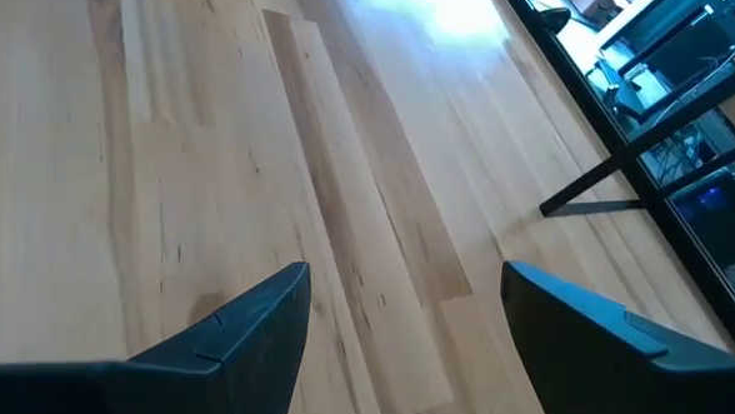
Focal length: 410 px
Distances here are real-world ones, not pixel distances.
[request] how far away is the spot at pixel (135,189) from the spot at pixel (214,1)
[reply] About 159 mm apart.
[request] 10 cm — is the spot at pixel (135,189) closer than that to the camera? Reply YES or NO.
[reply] NO
